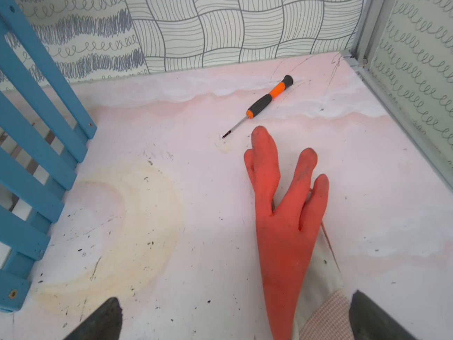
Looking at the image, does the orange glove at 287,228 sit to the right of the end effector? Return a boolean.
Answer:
True
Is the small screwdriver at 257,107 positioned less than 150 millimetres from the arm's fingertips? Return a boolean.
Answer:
False
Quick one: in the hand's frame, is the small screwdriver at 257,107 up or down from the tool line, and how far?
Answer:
Up: 24 millimetres.
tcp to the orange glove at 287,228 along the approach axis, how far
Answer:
91 millimetres.
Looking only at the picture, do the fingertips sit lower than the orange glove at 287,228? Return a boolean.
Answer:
True.
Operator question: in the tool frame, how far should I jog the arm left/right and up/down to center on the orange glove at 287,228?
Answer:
Right: 44 millimetres, down: 33 millimetres.
